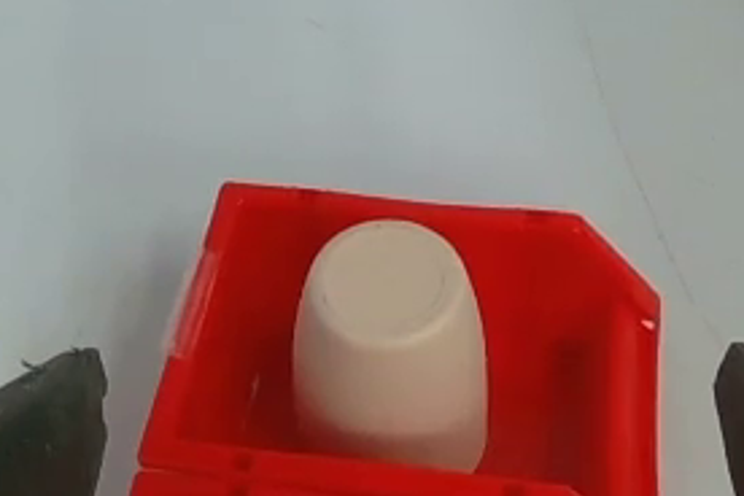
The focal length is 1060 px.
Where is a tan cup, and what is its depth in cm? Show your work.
Pixel: (386, 332)
Endpoints: (295, 346), (483, 346)
Apparent size = 483 - 295 = 188 px
Real size: about 7.0 cm
Depth = focal length * real size / apparent size = 1060 * 7.0 / 188 = 39.5 cm
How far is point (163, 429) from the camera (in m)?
0.352
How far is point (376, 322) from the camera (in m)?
0.364
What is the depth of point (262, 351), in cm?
44.2
